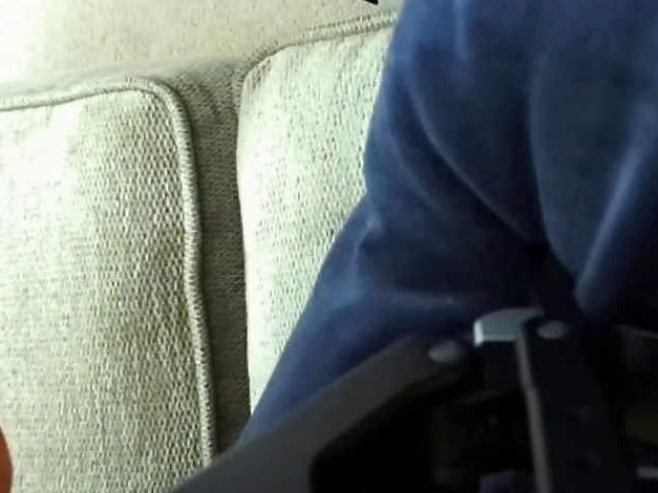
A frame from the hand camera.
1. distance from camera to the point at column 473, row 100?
13.5 centimetres
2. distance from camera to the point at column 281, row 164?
36.4 centimetres
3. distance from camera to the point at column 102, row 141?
40.3 centimetres
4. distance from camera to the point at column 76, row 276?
40.9 centimetres
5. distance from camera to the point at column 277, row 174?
36.4 centimetres
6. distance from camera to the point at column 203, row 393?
38.9 centimetres
